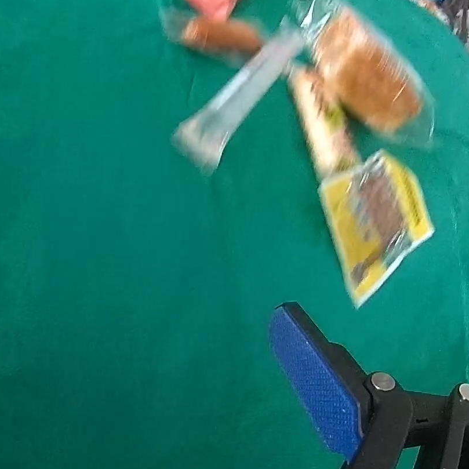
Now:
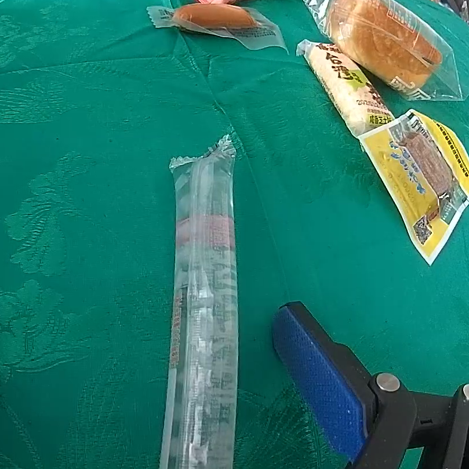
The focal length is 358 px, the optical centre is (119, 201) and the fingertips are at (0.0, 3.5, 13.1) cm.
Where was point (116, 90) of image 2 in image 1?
[102, 103]
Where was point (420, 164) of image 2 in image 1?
[373, 212]
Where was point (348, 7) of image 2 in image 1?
[340, 44]
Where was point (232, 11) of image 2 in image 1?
[227, 31]
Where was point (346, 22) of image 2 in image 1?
[336, 60]
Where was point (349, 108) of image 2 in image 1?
[320, 149]
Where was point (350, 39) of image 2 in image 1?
[336, 75]
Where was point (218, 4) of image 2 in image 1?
[214, 20]
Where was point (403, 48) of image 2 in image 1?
[385, 94]
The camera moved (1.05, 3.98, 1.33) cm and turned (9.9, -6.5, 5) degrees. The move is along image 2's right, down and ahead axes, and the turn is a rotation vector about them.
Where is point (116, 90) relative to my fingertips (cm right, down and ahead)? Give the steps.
In image 1: (102, 103)
Lens distortion: small
Without the rotation = (102, 103) rotated by (-9.9, 6.5, -5) degrees = (137, 167)
Shift in y = 167 − 90 = 77 px
Pixels from centre = 167 − 201 = -34 px
Depth = (focal length × move down − pixels from centre × move ahead) / shift = (358 × 3.98 − (-34) × 1.33) / 77 = (1424.84 − (-45.22)) / 77 = 1470.06 / 77 = 19.1 cm
Right of the camera ≈ -0.2 cm
Down from the camera ≈ -6.1 cm
Offset = (right, down, depth) − fingertips = (-0.2, -6.1, 19.1) − (0.0, 3.5, 13.1) = (-0.2, -9.6, 6.0) cm
Between the fingers? no
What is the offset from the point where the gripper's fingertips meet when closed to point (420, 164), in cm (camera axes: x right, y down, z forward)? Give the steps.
In image 1: (373, 212)
Lens distortion: too large to triangulate
Depth ≈ 13.7 cm
Right of the camera ≈ 15.8 cm
Down from the camera ≈ -1.9 cm
Offset = (right, down, depth) − fingertips = (15.8, -1.9, 13.7) − (0.0, 3.5, 13.1) = (15.8, -5.4, 0.6) cm
Between the fingers? no
